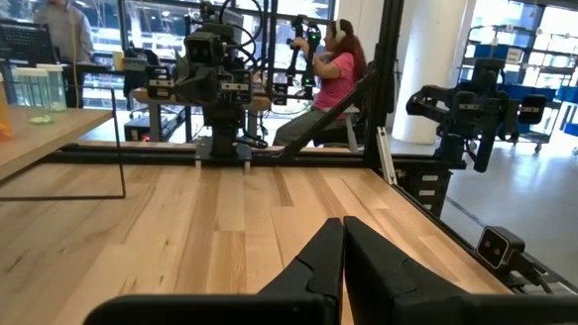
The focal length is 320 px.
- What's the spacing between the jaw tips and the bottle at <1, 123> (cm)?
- Roughly 36.9 cm.
